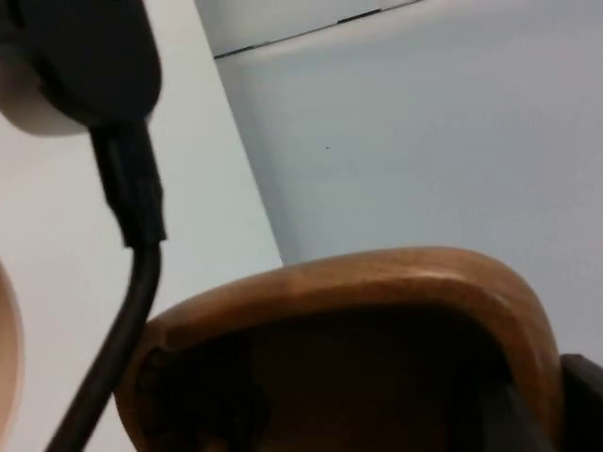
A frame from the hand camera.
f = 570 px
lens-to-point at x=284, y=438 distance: 13 centimetres
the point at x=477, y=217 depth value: 55 centimetres
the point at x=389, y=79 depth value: 52 centimetres
